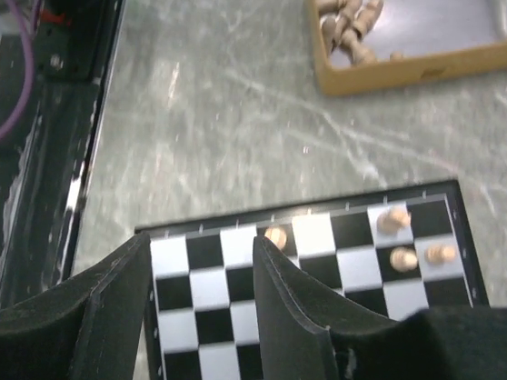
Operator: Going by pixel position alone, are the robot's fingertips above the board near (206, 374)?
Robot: Yes.
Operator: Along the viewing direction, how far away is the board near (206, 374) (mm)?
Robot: The board sits about 329 mm away.
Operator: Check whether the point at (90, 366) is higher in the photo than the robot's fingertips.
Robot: No.
